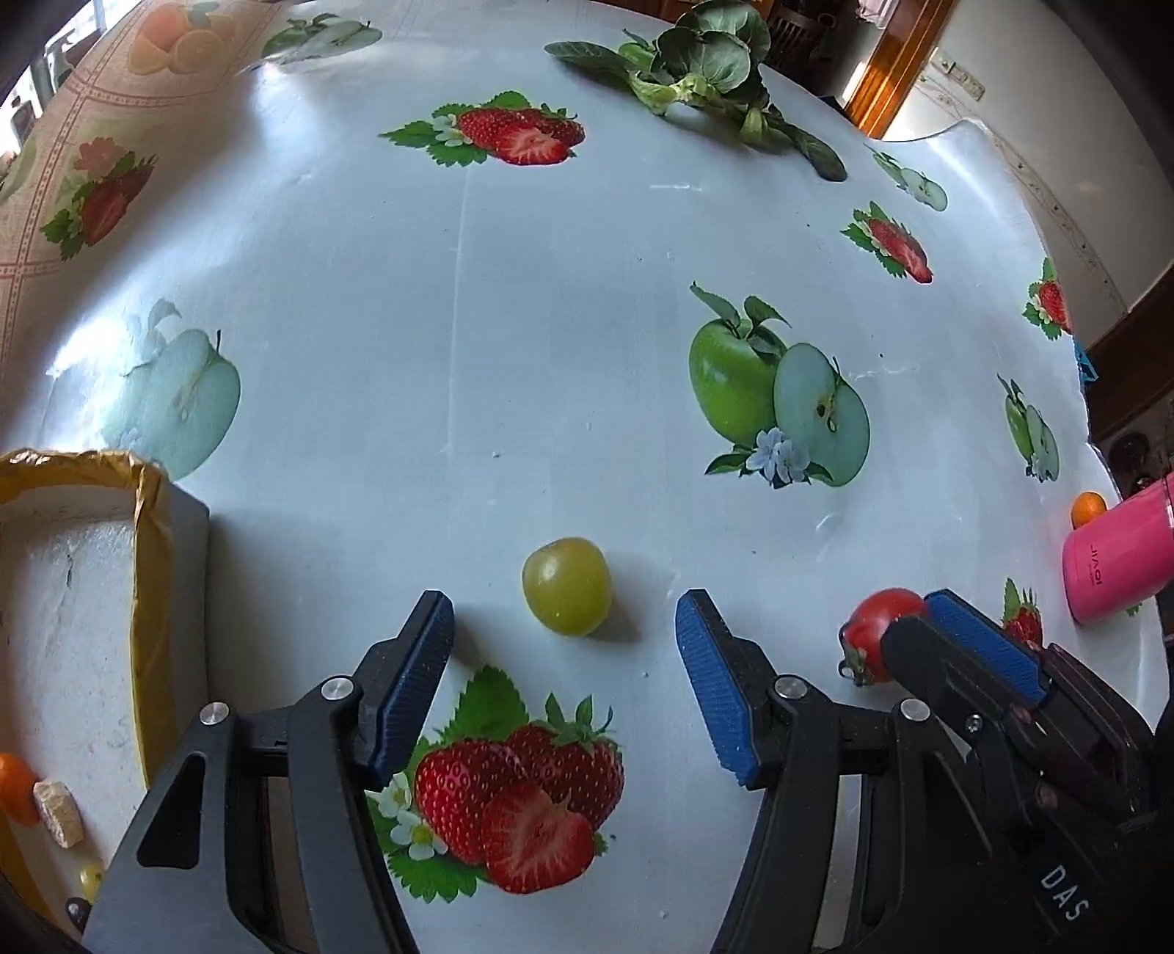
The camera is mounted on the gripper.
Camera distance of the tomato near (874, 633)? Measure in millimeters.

105 mm

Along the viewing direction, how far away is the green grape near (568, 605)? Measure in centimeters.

11 cm

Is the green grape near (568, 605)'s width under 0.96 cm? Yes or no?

No

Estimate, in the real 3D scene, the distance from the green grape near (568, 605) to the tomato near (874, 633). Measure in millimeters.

91 mm

